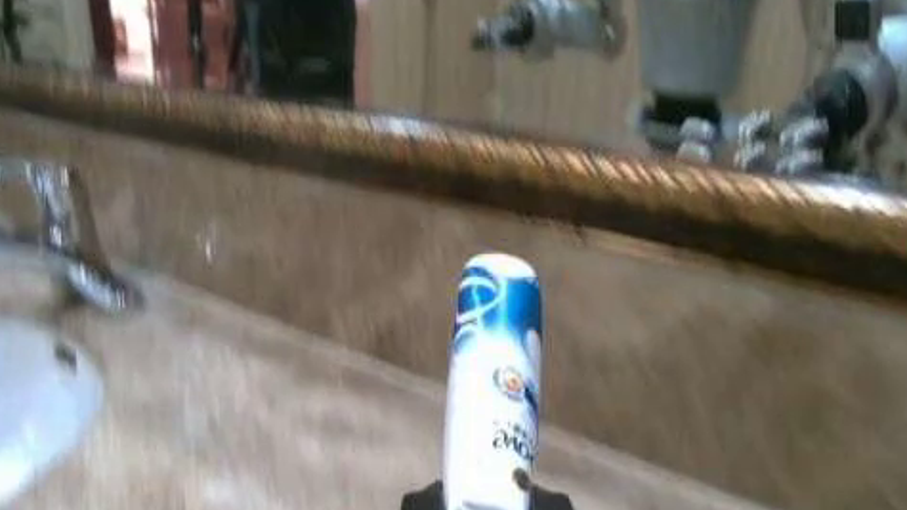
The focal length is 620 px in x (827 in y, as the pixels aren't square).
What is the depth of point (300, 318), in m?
0.637
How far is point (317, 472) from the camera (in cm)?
46.9
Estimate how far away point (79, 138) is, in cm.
77.8
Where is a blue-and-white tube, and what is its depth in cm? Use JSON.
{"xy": [491, 432], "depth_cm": 23.0}
